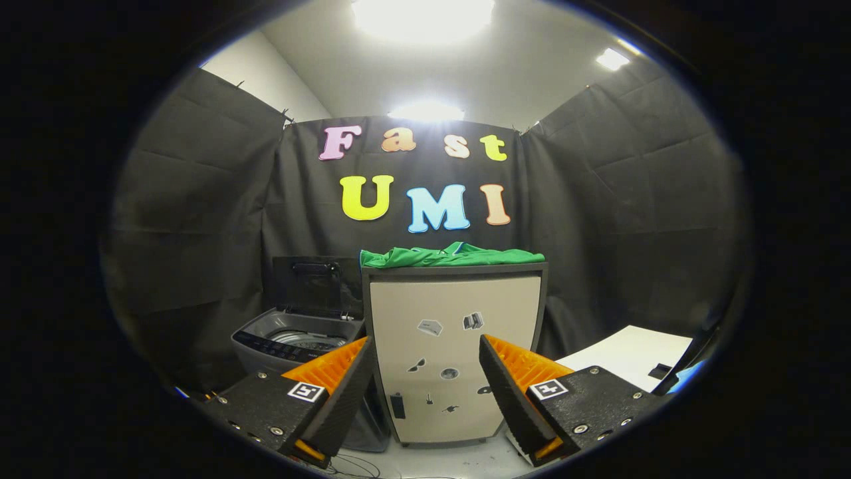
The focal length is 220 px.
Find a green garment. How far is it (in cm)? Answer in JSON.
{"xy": [444, 257], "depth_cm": 45.4}
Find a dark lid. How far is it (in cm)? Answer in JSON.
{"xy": [317, 280], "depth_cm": 67.9}
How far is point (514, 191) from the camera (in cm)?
133.6
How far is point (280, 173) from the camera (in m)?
1.044
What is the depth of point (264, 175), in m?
0.966
